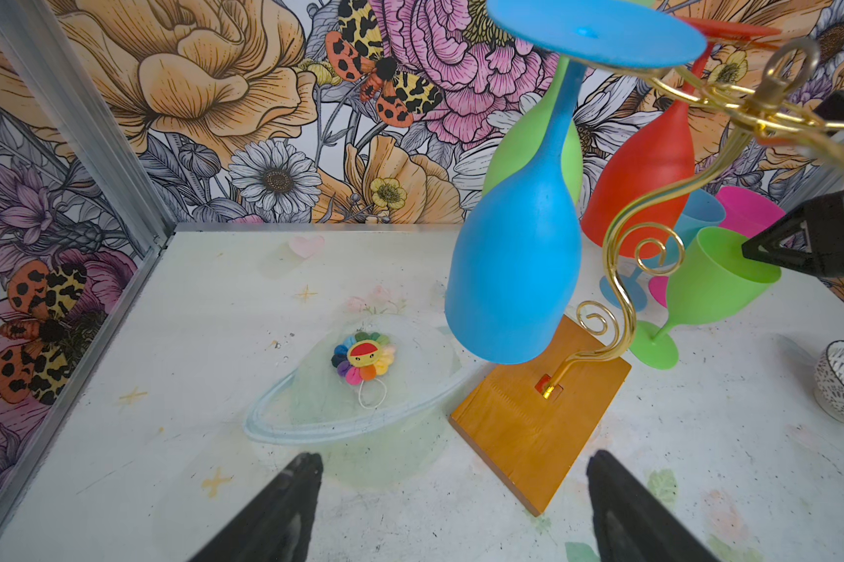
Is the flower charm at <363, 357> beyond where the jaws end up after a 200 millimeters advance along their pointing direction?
Yes
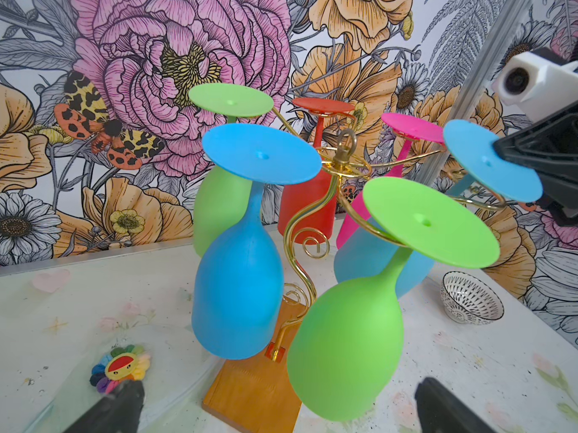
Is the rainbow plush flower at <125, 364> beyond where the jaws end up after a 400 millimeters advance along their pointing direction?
No
